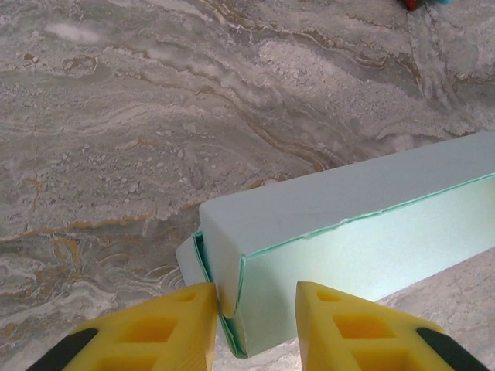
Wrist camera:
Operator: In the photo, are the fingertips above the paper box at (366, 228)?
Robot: no
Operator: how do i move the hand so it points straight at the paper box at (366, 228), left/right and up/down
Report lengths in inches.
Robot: right 1.4 inches, then up 0.7 inches
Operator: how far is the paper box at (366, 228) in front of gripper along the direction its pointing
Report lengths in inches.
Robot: 0.6 inches
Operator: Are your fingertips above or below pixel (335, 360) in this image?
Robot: above
